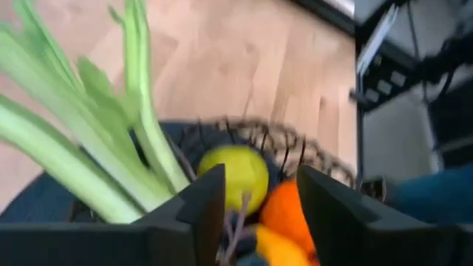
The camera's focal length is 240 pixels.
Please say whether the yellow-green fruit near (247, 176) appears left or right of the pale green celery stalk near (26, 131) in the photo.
Right.
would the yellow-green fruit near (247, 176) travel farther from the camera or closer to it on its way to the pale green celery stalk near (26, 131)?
Closer.
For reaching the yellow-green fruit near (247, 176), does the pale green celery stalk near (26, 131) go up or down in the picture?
Down.
